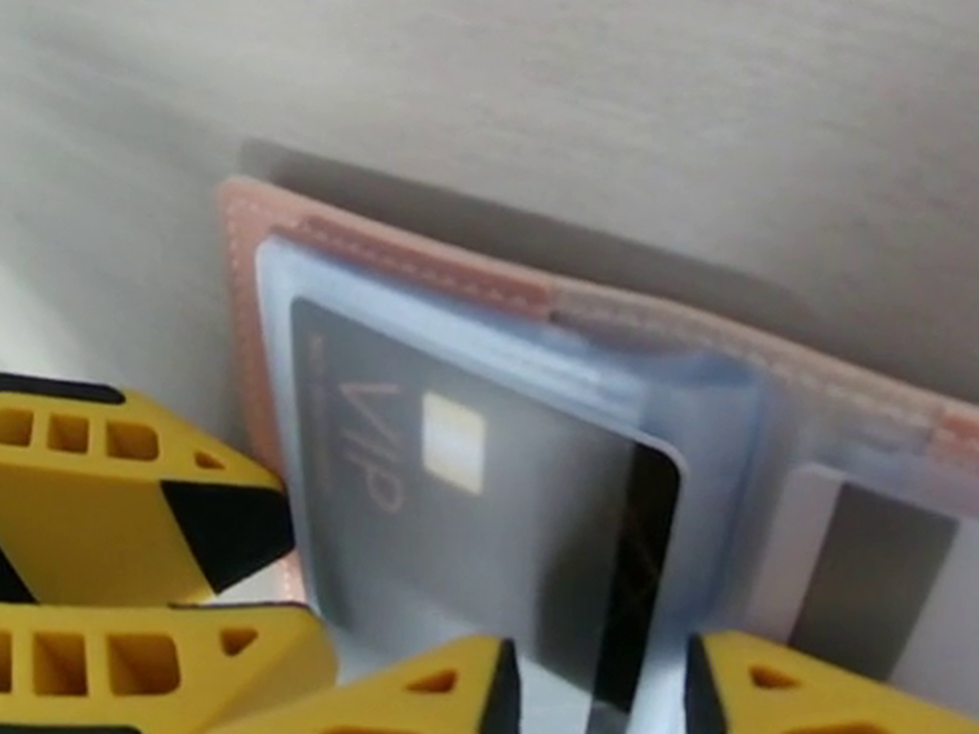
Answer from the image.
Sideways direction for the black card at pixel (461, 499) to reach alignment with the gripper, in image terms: right.
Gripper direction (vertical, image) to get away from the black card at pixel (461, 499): down.
